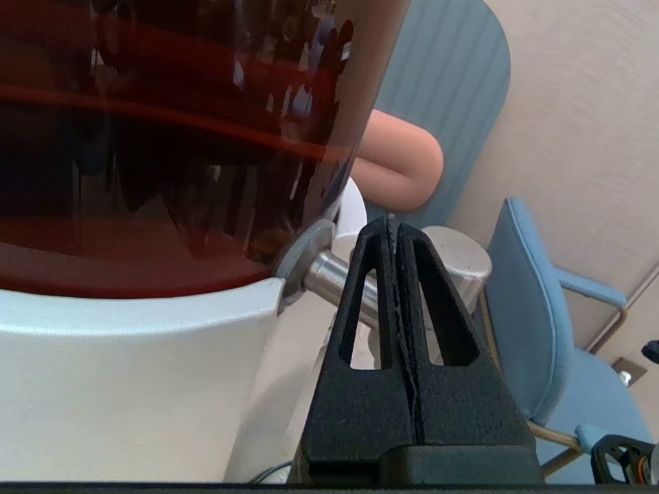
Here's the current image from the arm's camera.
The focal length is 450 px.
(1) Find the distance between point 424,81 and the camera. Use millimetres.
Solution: About 1007 millimetres.
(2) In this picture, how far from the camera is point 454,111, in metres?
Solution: The camera is 1.02 metres from point 454,111.
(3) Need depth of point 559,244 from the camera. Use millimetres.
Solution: That's 1167 millimetres.
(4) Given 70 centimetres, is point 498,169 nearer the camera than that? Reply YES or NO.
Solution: NO
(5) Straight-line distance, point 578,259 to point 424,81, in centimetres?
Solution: I'd say 64 centimetres.
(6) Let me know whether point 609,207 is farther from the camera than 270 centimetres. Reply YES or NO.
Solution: NO
